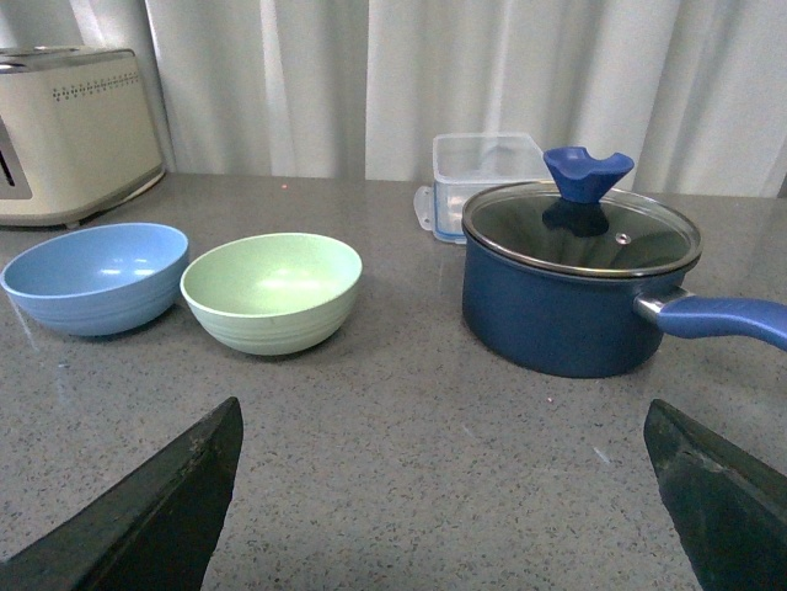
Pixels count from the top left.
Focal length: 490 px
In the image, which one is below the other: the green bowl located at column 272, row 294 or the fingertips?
The fingertips.

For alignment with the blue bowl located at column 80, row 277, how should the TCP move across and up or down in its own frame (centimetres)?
Left: 27.9 cm, then down: 12.2 cm.

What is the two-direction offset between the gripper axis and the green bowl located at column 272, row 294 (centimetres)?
Left: 11.2 cm, then down: 13.4 cm.

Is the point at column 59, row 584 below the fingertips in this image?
Yep.

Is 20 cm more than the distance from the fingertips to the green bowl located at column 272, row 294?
Nope.

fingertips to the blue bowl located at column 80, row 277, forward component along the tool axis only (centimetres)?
29.5 cm.

